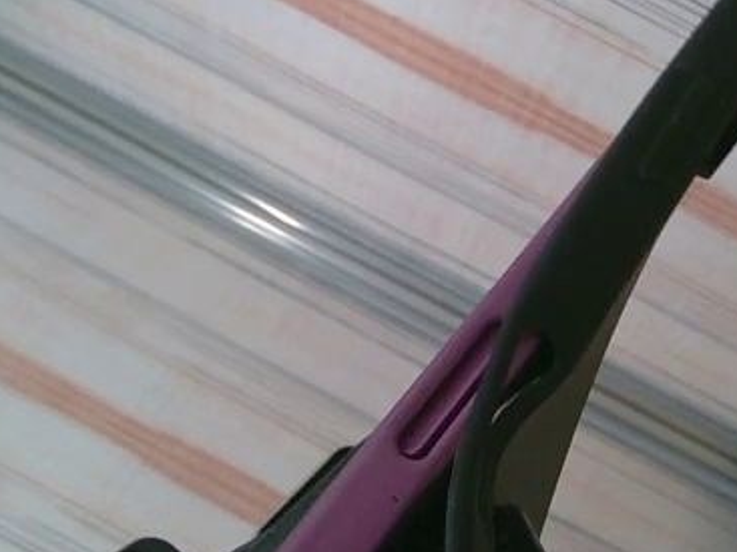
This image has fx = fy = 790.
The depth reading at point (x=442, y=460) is 8.0 cm.
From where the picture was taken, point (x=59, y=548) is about 69.4 cm away.
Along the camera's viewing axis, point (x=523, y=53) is 53.2 cm out.
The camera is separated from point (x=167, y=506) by 71.7 cm.
